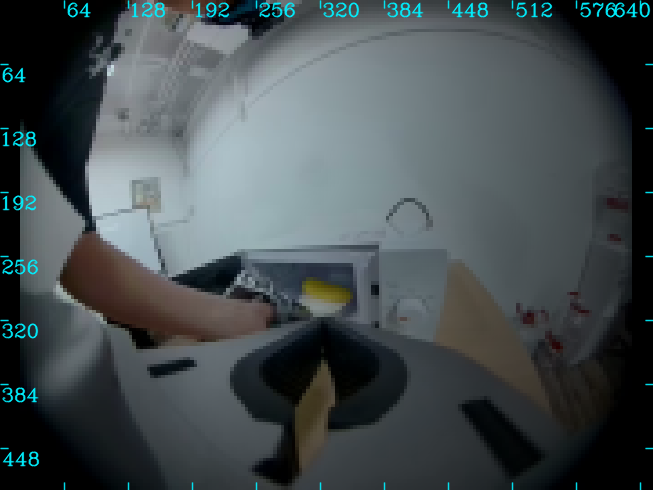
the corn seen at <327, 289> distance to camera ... 0.371 m
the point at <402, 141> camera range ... 0.516 m
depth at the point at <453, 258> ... 0.548 m
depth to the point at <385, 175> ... 0.594 m
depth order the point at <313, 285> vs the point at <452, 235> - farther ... the point at <452, 235>
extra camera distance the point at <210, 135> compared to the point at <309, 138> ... 0.396 m
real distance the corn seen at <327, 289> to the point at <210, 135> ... 1.955 m
